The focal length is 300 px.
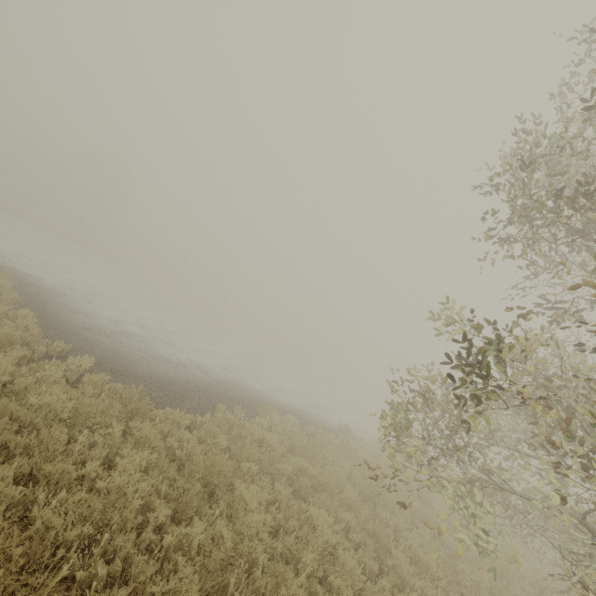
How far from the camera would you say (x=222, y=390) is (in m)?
12.9

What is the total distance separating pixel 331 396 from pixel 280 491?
22628mm

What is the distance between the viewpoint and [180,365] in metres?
13.4

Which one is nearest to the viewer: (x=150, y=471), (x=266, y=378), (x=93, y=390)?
(x=150, y=471)

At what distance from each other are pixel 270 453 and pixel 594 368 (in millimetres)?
7216

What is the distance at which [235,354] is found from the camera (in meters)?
24.3

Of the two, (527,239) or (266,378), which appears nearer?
(527,239)

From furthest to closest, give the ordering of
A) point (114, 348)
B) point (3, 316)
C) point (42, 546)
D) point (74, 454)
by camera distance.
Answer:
point (114, 348)
point (3, 316)
point (74, 454)
point (42, 546)

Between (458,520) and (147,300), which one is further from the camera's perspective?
(147,300)

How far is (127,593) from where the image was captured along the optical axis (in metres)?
3.36

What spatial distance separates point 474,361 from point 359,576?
5.18m

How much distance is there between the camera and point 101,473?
4730 millimetres

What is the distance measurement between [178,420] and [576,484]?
7931mm

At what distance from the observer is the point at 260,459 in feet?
25.3

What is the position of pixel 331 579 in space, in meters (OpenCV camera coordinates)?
(0.56, 4.68, 4.95)

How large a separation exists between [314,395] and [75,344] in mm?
17945

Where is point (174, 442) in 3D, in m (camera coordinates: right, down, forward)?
(-2.70, 3.17, 6.53)

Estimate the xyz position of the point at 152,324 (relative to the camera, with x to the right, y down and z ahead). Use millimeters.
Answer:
(-9285, 1691, 18984)

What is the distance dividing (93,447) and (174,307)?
29639mm

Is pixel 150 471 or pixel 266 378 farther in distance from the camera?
pixel 266 378

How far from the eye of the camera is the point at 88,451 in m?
5.27

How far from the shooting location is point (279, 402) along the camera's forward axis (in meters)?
15.8
